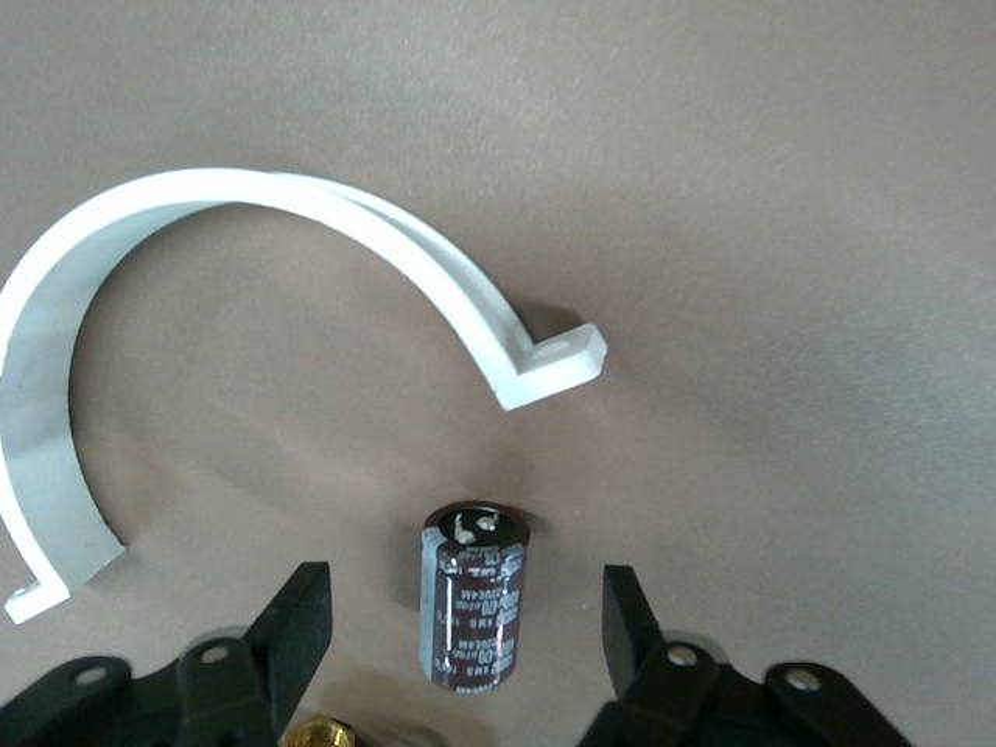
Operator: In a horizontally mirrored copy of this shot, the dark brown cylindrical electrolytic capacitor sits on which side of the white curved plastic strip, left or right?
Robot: left
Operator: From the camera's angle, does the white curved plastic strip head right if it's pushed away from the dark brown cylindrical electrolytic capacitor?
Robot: no
